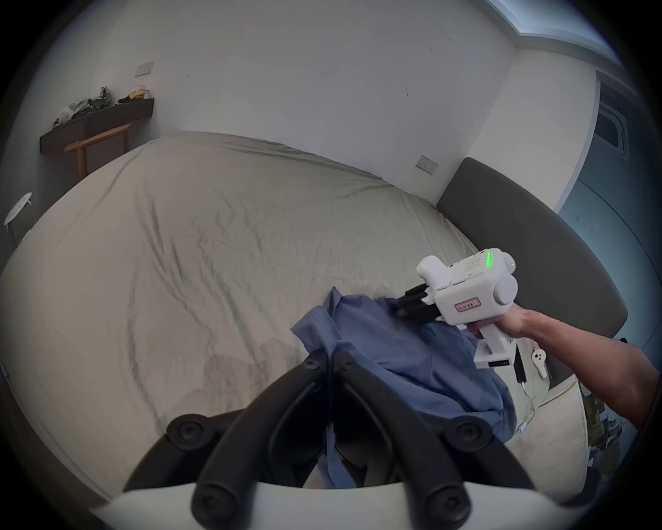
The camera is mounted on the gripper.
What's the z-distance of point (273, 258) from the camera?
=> ~36.1 centimetres
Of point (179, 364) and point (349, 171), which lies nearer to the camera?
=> point (179, 364)
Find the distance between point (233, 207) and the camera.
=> ~42.6 centimetres
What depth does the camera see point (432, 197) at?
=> ~139.2 centimetres
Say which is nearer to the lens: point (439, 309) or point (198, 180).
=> point (439, 309)
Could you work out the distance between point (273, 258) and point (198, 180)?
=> ~38.4 centimetres
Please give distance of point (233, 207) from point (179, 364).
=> ~36.9 centimetres
